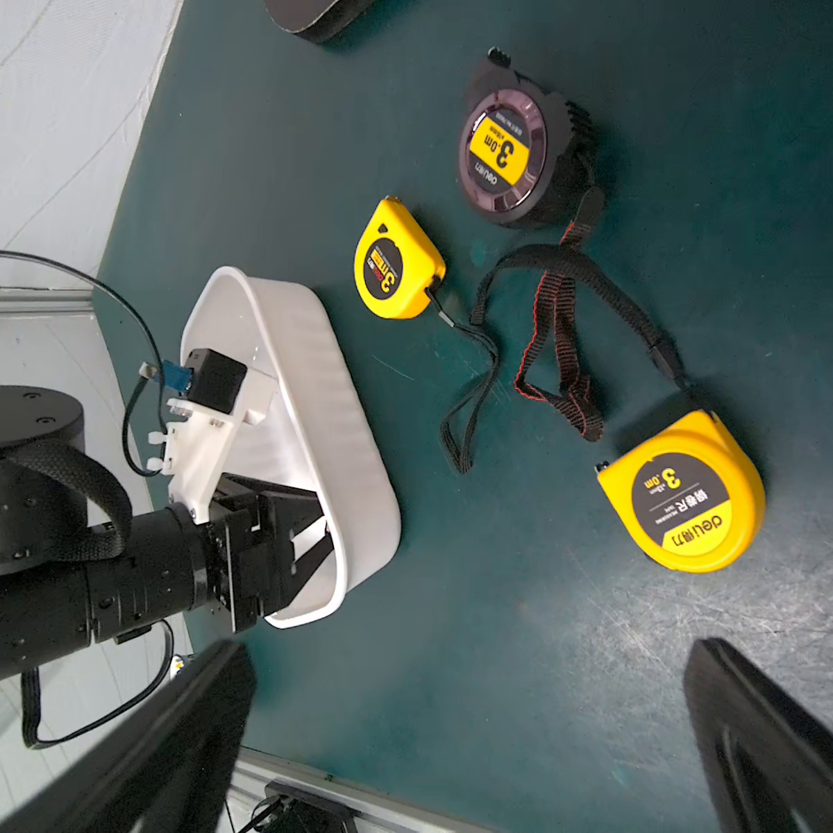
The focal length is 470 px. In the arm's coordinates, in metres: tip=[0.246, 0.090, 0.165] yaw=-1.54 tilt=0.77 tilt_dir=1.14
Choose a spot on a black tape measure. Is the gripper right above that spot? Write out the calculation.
Black tape measure: pixel (529, 137)
Where the gripper would land: (667, 501)
Error right in the picture ≈ -0.063 m
Error up in the picture ≈ 0.143 m
Picture right, in the arm's axes = (cos(yaw), sin(yaw)) = (cos(-1.54), sin(-1.54)) = (0.031, -1.000)
Picture up, in the arm's axes = (-sin(yaw), cos(yaw)) = (1.000, 0.031)
Move = error right · picture right + error up · picture up = -0.063 · (0.031, -1.000) + 0.143 · (1.000, 0.031) = (0.141, 0.067) m
New position = tip + move = (0.246, 0.090) + (0.141, 0.067) = (0.387, 0.157) m
Distance to move = √(0.141² + 0.067²) = 0.156 m
Lined up (within 0.02 m)? 0.156 ≥ 0.02, so no
